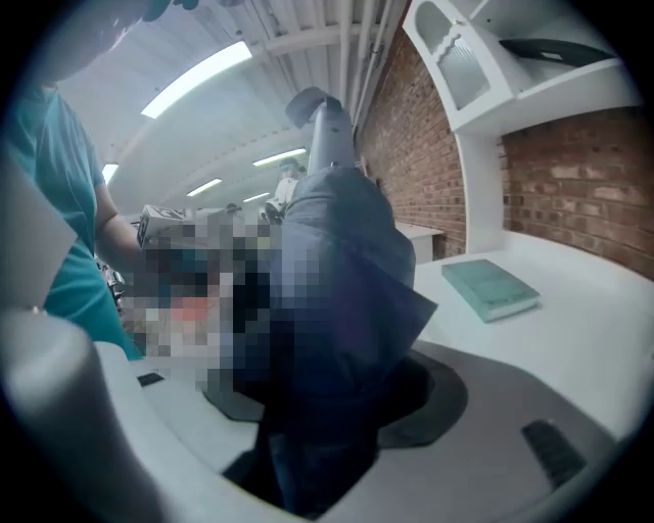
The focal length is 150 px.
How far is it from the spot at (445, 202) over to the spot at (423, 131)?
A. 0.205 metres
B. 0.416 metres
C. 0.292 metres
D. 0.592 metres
D
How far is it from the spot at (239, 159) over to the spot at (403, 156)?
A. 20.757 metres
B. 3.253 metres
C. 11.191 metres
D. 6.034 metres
B
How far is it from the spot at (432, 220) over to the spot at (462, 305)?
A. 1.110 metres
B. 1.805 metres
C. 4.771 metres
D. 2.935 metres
A
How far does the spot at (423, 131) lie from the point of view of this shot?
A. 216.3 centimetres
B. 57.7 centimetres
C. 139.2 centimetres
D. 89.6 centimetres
D
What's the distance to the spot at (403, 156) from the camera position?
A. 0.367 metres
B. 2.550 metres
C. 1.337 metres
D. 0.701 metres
C
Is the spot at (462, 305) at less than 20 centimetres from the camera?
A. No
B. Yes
A
